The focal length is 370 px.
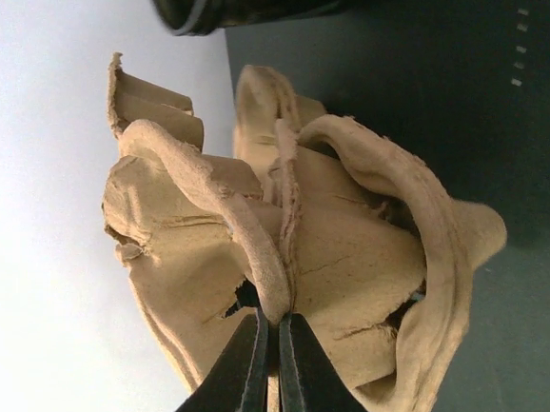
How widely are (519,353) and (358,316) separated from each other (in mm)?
114

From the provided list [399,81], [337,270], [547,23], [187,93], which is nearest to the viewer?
[337,270]

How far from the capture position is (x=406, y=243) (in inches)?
5.08

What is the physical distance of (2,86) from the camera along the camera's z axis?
326mm

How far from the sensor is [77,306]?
1.267 feet

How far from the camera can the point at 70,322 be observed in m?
0.385

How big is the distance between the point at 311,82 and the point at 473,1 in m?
0.118

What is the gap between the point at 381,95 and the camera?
21.3 centimetres

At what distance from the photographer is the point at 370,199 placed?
5.81 inches

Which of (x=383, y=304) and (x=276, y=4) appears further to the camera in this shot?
(x=276, y=4)

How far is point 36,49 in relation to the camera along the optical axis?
0.336 meters

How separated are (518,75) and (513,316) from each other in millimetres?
110

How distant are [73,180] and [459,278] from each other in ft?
1.191

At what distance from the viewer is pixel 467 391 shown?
0.209 m

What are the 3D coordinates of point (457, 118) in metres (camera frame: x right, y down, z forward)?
(0.087, -0.042, 0.178)

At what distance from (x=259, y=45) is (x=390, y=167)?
8.59 inches

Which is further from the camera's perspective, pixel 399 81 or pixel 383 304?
pixel 399 81

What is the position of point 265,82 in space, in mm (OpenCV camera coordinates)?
(-5, -67, 201)

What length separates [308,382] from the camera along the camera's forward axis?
59 mm

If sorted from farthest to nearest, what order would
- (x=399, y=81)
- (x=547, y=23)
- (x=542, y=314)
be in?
(x=399, y=81) → (x=542, y=314) → (x=547, y=23)

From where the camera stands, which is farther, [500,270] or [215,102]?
[215,102]

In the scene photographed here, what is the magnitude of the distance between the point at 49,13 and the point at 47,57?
0.040 meters

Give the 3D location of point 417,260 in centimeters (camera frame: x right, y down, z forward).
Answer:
(4.9, 1.9, 12.8)
